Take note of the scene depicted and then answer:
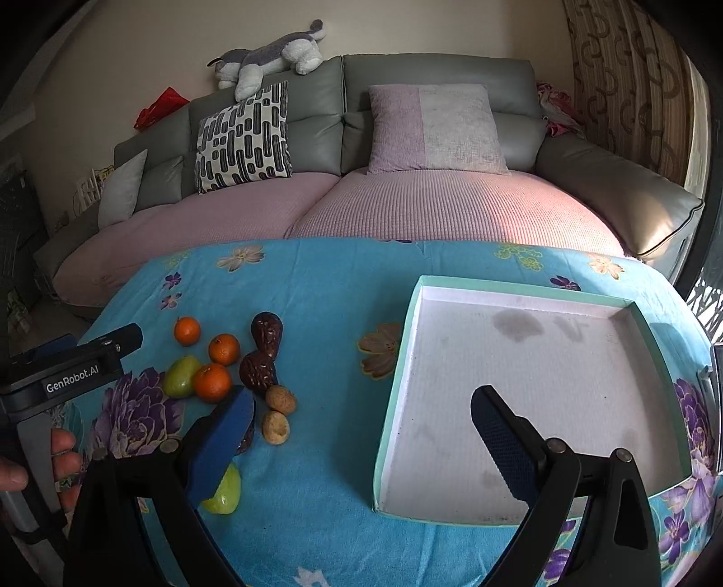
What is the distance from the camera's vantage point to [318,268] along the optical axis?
377 mm

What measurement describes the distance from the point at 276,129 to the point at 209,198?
32.6 cm

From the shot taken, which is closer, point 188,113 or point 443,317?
point 443,317

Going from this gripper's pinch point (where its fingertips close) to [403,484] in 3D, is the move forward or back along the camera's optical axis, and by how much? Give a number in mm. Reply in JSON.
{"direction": "forward", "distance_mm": 37}

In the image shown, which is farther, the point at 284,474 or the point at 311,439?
the point at 311,439

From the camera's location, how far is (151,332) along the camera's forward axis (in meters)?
0.31

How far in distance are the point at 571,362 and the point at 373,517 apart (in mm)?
230

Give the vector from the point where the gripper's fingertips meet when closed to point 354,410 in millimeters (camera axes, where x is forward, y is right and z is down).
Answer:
(90, -6, 46)

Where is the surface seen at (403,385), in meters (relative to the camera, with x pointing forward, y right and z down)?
(0.220, 0.036, 0.061)

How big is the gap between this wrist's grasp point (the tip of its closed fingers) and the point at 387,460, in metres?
0.09

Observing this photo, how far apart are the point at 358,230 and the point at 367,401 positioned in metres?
0.34

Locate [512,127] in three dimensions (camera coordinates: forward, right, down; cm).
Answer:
(70.6, 53.5, -64.6)

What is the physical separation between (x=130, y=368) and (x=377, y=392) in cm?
31.5

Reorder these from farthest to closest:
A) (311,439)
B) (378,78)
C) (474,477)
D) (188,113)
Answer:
(188,113), (378,78), (311,439), (474,477)

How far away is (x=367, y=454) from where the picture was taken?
0.19m

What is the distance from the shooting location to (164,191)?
1.00m

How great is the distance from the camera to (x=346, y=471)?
0.589 feet

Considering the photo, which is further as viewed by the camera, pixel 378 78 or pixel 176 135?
pixel 176 135

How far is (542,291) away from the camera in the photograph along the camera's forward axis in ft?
0.85

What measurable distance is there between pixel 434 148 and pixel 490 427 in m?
0.76

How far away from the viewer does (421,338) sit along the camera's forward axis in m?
0.27

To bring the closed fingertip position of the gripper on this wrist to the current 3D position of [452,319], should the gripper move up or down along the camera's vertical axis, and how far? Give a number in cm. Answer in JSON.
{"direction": "up", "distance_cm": 2.7}

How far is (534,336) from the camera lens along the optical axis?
0.25 m

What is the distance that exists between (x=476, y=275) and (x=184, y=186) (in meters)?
1.31

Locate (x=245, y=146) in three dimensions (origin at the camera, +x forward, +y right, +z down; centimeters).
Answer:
(75.3, -38.5, -55.1)

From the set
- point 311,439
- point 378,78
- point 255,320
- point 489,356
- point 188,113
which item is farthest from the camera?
point 188,113

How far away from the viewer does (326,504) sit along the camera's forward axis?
0.16m
